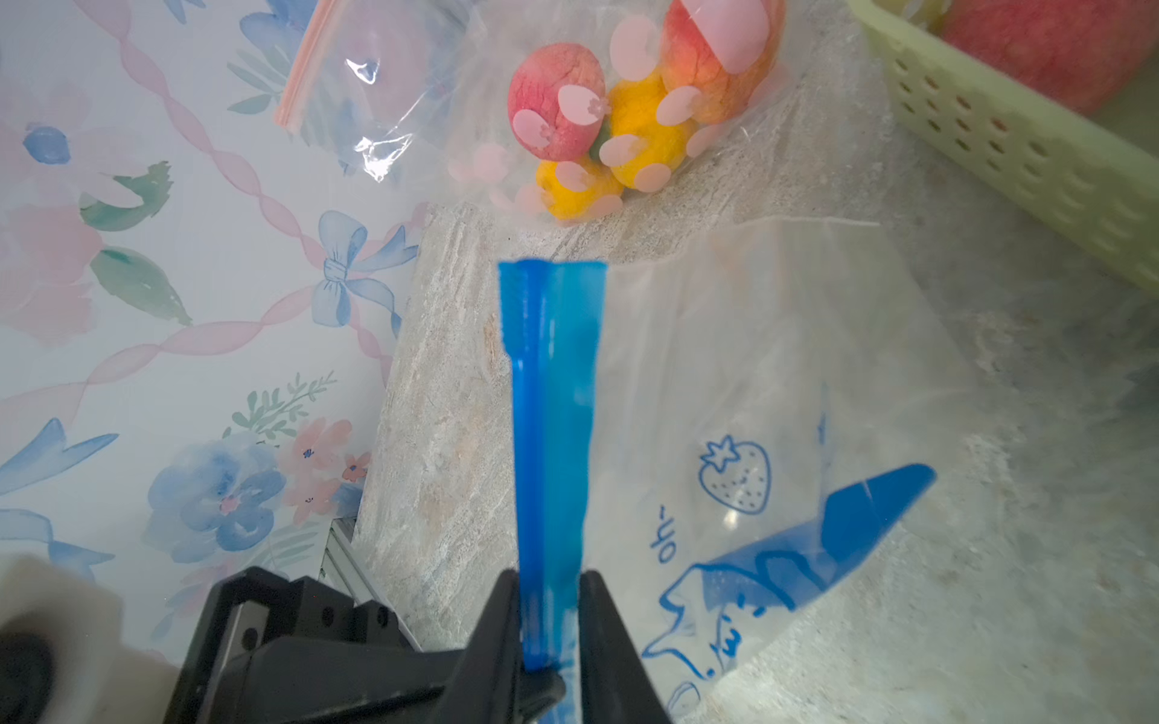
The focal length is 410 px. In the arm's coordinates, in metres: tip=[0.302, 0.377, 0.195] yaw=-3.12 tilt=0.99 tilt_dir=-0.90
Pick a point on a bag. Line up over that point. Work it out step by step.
Bag: pixel (525, 107)
Where the gripper would land: (556, 593)
Gap right in the image: about -0.071 m
Gap up in the image: about 0.220 m
Image right, in the arm's axes = (cos(yaw), sin(yaw)) = (cos(-3.12), sin(-3.12)) = (-1.000, -0.022)
Image up, in the arm's axes = (-sin(yaw), cos(yaw)) = (0.022, -1.000)
Move = gap right * image right + gap up * image up = -0.071 * (-1.000, -0.022) + 0.220 * (0.022, -1.000) = (0.076, -0.218) m
New position = tip + move = (0.302, 0.377) + (0.076, -0.218) = (0.378, 0.159) m
Distance to move = sqrt(0.076^2 + (-0.218)^2) = 0.231 m
Lined up before moving (within 0.02 m)? 0.231 >= 0.02, so no
